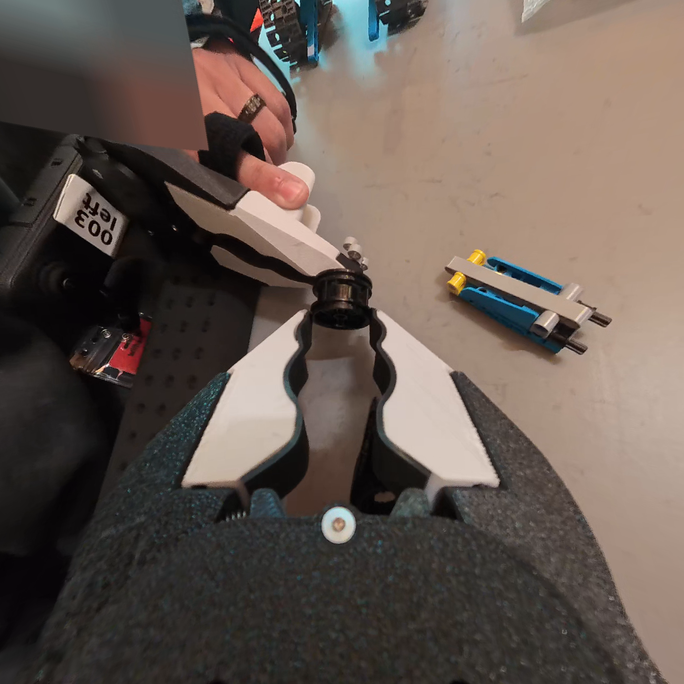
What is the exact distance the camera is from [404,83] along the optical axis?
0.793 ft

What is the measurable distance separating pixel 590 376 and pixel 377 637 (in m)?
0.149

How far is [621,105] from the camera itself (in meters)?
0.167

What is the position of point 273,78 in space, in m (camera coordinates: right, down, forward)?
(-0.076, -0.290, 0.317)

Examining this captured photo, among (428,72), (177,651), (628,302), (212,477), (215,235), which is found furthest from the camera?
(428,72)

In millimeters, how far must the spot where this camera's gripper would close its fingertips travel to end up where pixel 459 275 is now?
69

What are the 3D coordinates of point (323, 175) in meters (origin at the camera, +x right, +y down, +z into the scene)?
(-0.016, -0.143, 0.247)

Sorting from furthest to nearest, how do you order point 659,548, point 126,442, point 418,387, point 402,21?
point 402,21 → point 126,442 → point 659,548 → point 418,387

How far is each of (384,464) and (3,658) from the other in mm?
304

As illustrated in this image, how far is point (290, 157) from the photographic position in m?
0.271

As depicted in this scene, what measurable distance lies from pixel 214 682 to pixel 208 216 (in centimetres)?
15.9

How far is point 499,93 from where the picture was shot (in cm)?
20.2

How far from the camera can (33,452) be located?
194 mm

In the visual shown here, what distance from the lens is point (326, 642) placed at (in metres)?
0.039

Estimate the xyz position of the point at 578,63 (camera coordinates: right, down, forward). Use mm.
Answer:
(153, -180, 185)

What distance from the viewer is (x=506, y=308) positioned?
14.1cm

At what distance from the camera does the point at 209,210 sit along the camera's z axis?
5.40 inches

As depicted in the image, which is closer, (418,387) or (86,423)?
(418,387)

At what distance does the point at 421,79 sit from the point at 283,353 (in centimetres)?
27.2

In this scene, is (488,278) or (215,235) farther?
(215,235)

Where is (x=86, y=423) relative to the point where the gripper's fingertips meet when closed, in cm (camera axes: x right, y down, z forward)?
(-20.1, 7.9, 7.5)

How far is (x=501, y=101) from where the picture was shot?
0.655 feet

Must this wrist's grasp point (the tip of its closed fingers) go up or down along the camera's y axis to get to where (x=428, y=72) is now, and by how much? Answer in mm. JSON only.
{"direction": "up", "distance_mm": 205}

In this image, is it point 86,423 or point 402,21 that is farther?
point 402,21

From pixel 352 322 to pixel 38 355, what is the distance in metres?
0.225

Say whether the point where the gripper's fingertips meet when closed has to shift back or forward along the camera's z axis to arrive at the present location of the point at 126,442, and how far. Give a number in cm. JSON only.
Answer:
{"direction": "forward", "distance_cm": 5.6}

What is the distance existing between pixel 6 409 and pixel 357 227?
0.263m
